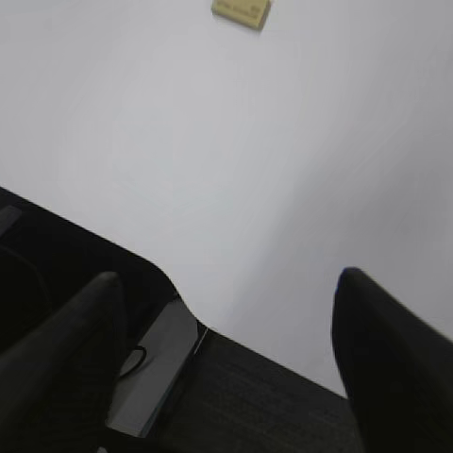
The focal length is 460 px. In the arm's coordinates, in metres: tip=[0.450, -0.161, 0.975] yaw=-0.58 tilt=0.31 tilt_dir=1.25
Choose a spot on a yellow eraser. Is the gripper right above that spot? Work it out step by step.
Yellow eraser: at (248, 13)
Spot straight below the gripper: (248, 209)
Gap right in the image ≈ 0.000 m
Gap up in the image ≈ 0.123 m
Image right, in the arm's axes = (cos(yaw), sin(yaw)) = (cos(-0.58), sin(-0.58)) = (0.836, -0.548)
Image up, in the arm's axes = (-sin(yaw), cos(yaw)) = (0.548, 0.836)
Move = gap right * image right + gap up * image up = 0.000 * (0.836, -0.548) + 0.123 * (0.548, 0.836) = (0.067, 0.103) m
Goal = tip + move = (0.450, -0.161) + (0.067, 0.103) = (0.517, -0.058) m
Length of the move = sqrt(0.067^2 + 0.103^2) = 0.123 m
Lined up (within 0.02 m)? 0.123 >= 0.02, so no
